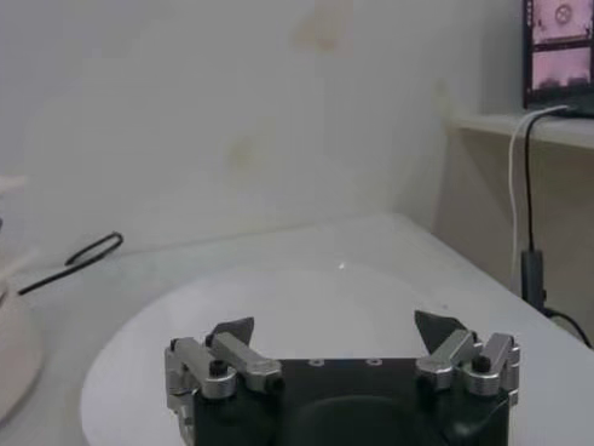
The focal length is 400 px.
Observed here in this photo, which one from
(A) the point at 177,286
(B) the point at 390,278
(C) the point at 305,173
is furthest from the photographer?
(C) the point at 305,173

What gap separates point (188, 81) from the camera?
0.64 meters

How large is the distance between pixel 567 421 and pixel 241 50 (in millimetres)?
619

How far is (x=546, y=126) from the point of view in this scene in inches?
19.47

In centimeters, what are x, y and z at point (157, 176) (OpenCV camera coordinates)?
(-22.9, -7.7, 67.3)

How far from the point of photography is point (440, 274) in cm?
49.1

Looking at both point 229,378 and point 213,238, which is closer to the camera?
point 229,378

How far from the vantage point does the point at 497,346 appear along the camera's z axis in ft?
0.53

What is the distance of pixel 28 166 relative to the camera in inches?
25.34

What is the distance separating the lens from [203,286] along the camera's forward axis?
1.581ft

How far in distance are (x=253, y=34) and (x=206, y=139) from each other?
181mm

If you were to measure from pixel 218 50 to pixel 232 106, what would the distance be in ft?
0.28

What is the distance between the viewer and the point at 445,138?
0.73 m

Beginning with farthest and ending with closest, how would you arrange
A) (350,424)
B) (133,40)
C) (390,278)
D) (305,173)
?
(305,173)
(133,40)
(390,278)
(350,424)

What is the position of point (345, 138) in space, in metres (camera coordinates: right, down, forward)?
(0.086, -0.148, 0.702)

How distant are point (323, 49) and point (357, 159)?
0.19m

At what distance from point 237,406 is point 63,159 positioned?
0.64 meters

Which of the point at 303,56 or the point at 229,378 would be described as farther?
the point at 303,56

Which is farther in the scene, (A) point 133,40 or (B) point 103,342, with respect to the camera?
(A) point 133,40

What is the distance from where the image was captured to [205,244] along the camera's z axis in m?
0.70

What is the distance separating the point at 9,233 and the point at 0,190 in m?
0.43

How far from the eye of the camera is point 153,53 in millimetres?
620

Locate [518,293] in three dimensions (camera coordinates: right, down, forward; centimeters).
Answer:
(47.0, 15.0, 81.6)
